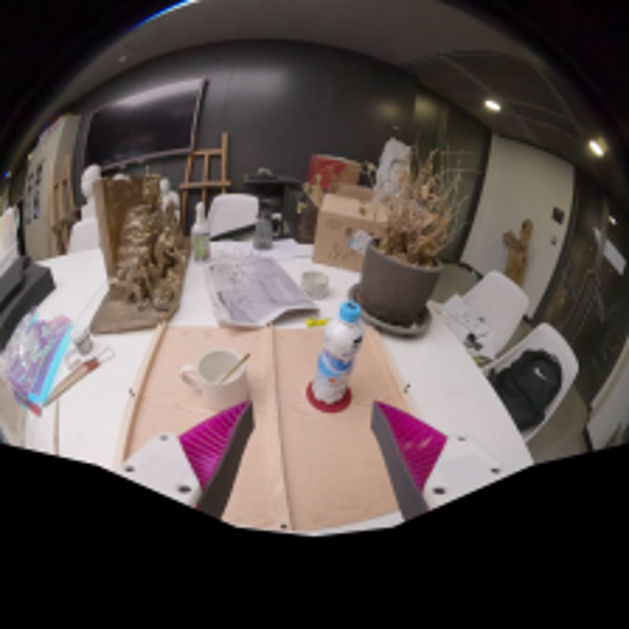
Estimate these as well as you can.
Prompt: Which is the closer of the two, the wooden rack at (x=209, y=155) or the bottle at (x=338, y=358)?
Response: the bottle

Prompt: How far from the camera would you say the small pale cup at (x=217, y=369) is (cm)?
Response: 42.8cm

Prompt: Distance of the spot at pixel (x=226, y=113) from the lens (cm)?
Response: 162.4cm

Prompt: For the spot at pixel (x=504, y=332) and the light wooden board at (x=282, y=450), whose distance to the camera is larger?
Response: the spot at pixel (x=504, y=332)

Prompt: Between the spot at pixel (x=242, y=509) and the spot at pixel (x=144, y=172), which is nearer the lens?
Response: the spot at pixel (x=242, y=509)

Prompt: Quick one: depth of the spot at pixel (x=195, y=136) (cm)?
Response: 162.7cm

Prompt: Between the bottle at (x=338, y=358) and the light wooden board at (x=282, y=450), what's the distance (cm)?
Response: 18.2cm

